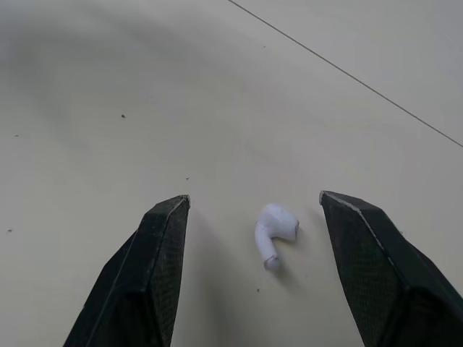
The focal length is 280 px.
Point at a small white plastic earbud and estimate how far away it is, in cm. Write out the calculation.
Pixel: (274, 233)
Edges: (261, 255), (288, 210)
Size in the image = √((288 - 261)² + (255 - 210)²) = 52 px
Real size ≈ 2.1 cm
Depth = focal length · real size / size in the image = 280 · 2.1 / 52 = 11.3 cm
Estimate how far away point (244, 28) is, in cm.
21.2
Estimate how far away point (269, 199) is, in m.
0.119
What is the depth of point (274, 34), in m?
0.210
